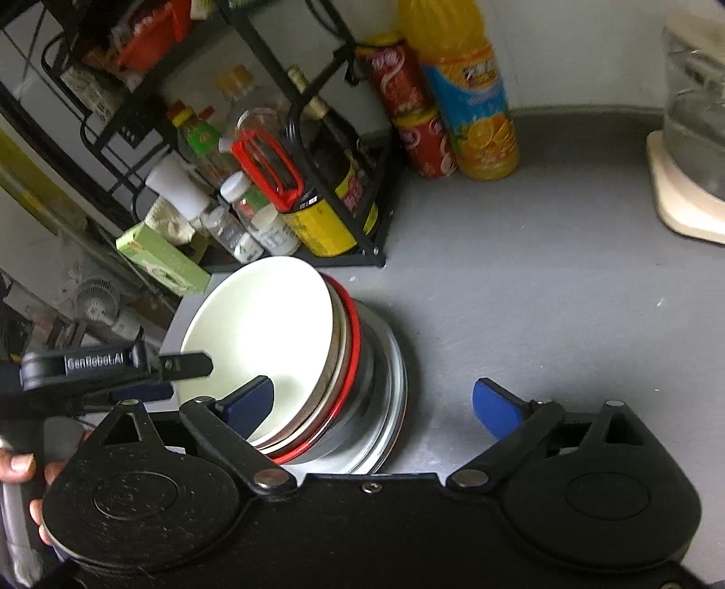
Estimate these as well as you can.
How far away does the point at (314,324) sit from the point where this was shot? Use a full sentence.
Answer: From where the picture was taken, the point at (314,324) is about 8.8 inches away.
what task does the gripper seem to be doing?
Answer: handling a stack of bowls
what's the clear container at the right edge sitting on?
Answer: The clear container is on a pale, cream-coloured board.
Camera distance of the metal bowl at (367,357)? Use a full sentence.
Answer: From the viewpoint of this photo, the metal bowl at (367,357) is 9.3 inches away.
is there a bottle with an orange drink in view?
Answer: Yes, there's a bottle of orange drink near the wall at the top.
